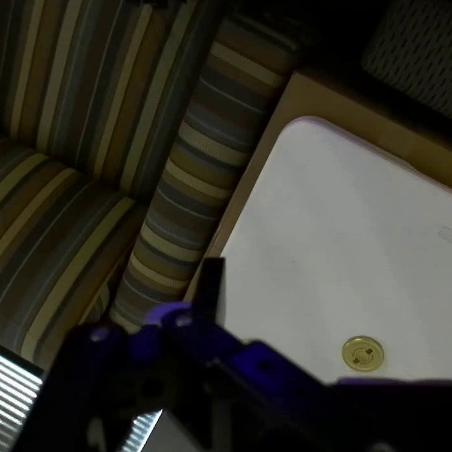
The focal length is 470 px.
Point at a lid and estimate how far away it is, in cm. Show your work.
Pixel: (363, 354)
Endpoints: (342, 353), (384, 353)
Span in pixels = 384 - 342 = 42 px
Real span ≈ 6.8 cm
Depth = focal length · real span / span in pixels = 470 · 6.8 / 42 = 76.1 cm
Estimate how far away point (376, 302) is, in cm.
73.5
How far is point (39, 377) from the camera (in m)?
1.25
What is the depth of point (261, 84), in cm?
69.4
